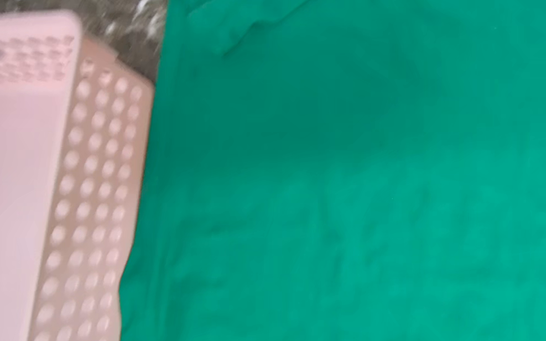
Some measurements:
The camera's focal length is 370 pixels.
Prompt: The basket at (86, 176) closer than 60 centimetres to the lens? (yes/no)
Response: Yes.

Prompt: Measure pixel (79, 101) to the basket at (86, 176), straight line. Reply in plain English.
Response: It's about 4.6 centimetres.

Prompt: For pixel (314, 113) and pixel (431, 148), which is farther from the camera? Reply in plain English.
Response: The more distant is pixel (314, 113).

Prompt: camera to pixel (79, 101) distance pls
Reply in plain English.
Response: Depth: 28.2 centimetres.

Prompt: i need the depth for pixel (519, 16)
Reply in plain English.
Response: 23.3 centimetres or so.

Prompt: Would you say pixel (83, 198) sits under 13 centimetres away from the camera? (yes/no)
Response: No.

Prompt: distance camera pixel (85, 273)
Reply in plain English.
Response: Estimated at 29.2 centimetres.

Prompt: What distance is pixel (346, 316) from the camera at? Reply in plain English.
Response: I'd say 25.1 centimetres.

